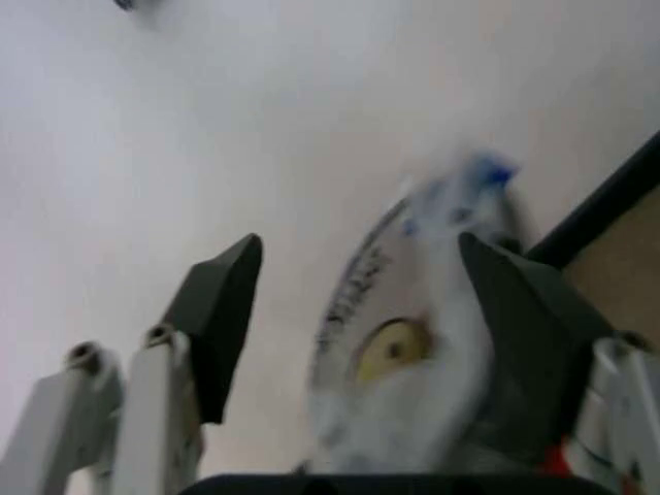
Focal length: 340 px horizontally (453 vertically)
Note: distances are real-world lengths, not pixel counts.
Pixel x=159, y=281 is how far from pixel x=103, y=99?
20.3 cm

camera to pixel x=188, y=93 distance pls
41.5 cm

the depth at pixel x=68, y=225?
47.9 cm

From the camera, how far is pixel x=127, y=213?
47.2 cm

